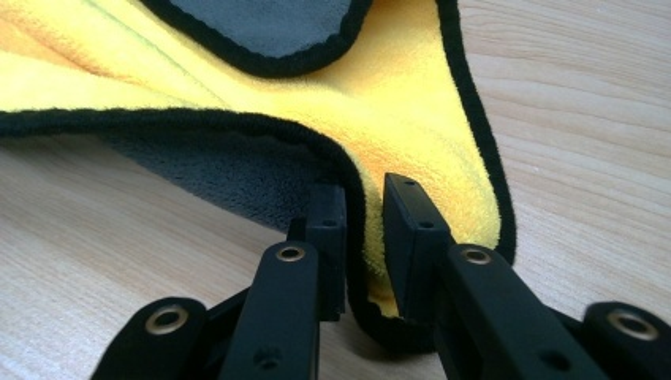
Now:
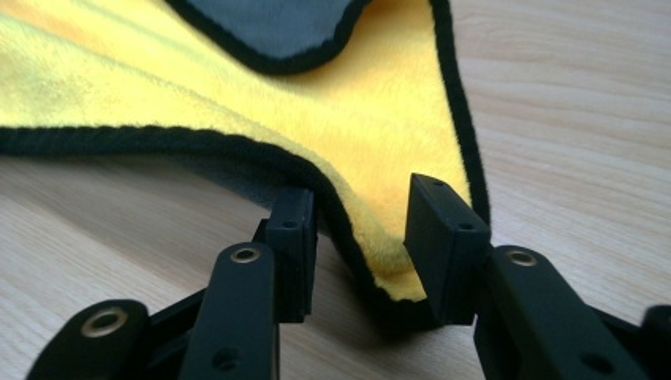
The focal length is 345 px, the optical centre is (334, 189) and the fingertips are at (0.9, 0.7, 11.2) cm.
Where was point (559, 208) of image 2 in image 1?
[547, 214]
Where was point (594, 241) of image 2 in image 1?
[582, 250]
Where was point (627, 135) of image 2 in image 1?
[618, 139]
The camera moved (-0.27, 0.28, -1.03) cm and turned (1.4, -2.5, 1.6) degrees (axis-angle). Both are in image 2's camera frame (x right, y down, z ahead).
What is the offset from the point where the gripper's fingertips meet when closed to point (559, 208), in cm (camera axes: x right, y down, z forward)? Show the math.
Same point in image 1: (547, 214)
Lens distortion: small
With the camera's turn undone = (547, 214) rotated by (-1.4, 2.5, -1.6) degrees = (570, 217)
Parallax in x = 570 - 559 = 11 px
Pixels from centre = 570 - 334 = 236 px
Depth = (focal length * move right - pixels from centre * move ahead) / parallax = (345 * (-0.27) - 236 * (-1.03)) / 11 = (-93.15 - (-243.08)) / 11 = 149.93 / 11 = 13.6 cm
Right of the camera = (x - centre x) * depth / focal length = (559 - 334) * 13.6 / 345 = 8.9 cm
Down from the camera = (y - centre y) * depth / focal length = (208 - 189) * 13.6 / 345 = 0.7 cm
From the fingertips = (right, down, depth) - fingertips = (8.9, 0.7, 13.6) - (0.9, 0.7, 11.2) = (8.0, 0.0, 2.4) cm
Is that point where the fingertips would close? no
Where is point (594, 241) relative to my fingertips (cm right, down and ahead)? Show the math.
Same point in image 1: (582, 250)
Lens distortion: small
With the camera's turn undone = (582, 250) rotated by (-1.4, 2.5, -1.6) degrees = (609, 253)
Parallax in x = 609 - 594 = 15 px
Pixels from centre = 609 - 334 = 275 px
Depth = (focal length * move right - pixels from centre * move ahead) / parallax = (345 * (-0.27) - 275 * (-1.03)) / 15 = (-93.15 - (-283.25)) / 15 = 190.1 / 15 = 12.7 cm
Right of the camera = (x - centre x) * depth / focal length = (594 - 334) * 12.7 / 345 = 9.6 cm
Down from the camera = (y - centre y) * depth / focal length = (241 - 189) * 12.7 / 345 = 1.9 cm
From the fingertips = (right, down, depth) - fingertips = (9.6, 1.9, 12.7) - (0.9, 0.7, 11.2) = (8.7, 1.2, 1.5) cm
Is that point where the fingertips would close? no
